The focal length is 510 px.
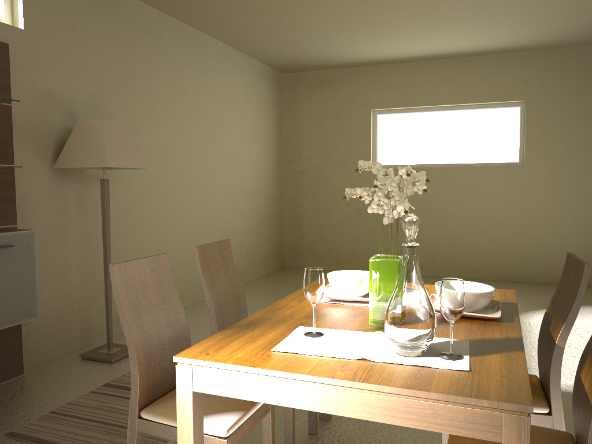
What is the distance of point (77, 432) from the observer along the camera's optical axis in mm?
2728

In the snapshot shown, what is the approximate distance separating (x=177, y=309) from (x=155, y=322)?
0.16 metres

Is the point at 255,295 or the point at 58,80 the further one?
the point at 255,295

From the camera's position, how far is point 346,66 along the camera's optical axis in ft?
24.2

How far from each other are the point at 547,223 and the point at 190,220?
451cm

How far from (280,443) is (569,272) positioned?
5.23 ft

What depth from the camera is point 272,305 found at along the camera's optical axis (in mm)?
2214

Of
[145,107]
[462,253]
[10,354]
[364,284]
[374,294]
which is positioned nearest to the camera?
[374,294]

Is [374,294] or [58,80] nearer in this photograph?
[374,294]

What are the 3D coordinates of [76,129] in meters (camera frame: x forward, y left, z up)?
(3.76, 1.61, 0.68)

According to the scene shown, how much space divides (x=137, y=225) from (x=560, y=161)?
5207 millimetres

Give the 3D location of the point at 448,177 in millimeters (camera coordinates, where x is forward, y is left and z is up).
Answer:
(7028, -2096, 606)

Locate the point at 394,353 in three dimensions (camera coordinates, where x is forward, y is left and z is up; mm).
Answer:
(1561, -300, -400)

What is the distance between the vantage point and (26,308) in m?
3.17

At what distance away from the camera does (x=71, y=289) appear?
401 cm

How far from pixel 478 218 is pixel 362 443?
16.3 ft

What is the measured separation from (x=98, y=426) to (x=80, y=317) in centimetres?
150

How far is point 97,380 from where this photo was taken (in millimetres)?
3454

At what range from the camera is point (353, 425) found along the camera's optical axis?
110 inches

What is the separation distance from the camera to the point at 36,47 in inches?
144

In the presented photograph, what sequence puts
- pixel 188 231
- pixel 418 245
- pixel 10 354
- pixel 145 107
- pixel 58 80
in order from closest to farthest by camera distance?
pixel 418 245 < pixel 10 354 < pixel 58 80 < pixel 145 107 < pixel 188 231

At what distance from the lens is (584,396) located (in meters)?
1.53

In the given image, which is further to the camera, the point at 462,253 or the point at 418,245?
the point at 462,253
